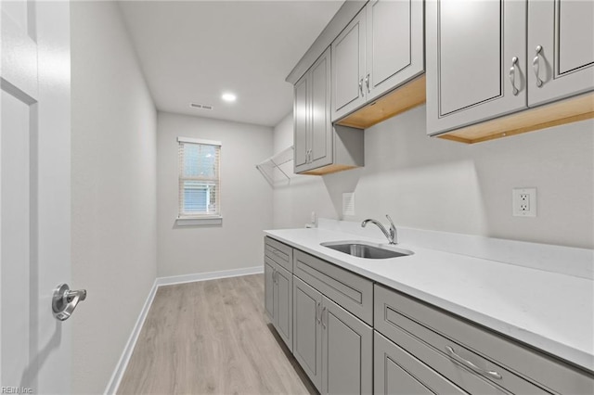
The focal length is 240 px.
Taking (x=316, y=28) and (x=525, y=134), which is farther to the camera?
(x=316, y=28)

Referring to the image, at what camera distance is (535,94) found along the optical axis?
80 cm

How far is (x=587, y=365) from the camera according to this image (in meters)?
0.47

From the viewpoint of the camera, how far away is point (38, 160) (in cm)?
51

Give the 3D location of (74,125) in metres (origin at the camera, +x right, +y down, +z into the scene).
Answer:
(-0.99, -0.32, 1.08)

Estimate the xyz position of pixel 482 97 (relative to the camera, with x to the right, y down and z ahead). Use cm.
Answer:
(72, -39, 94)

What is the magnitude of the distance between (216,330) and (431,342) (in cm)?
212

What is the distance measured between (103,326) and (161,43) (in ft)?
7.22

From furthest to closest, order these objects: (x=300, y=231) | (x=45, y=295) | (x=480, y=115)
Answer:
(x=300, y=231)
(x=480, y=115)
(x=45, y=295)

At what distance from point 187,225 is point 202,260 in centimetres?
59

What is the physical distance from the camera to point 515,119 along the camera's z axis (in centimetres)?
93

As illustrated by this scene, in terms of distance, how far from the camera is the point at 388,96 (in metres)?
1.43

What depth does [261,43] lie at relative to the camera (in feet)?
6.87

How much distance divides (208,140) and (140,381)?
3134 millimetres

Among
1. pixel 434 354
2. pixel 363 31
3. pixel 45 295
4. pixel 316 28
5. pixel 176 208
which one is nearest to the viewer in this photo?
pixel 45 295

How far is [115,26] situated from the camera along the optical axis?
1.65 m

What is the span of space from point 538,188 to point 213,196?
12.5 feet

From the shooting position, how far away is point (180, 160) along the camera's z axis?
3754mm

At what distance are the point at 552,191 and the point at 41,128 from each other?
1655 mm

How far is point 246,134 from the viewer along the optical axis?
415cm

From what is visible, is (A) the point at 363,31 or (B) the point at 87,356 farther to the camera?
(A) the point at 363,31

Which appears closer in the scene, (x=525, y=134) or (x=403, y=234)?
(x=525, y=134)

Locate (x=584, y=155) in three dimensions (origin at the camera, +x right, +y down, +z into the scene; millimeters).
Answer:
(1070, -157, 901)
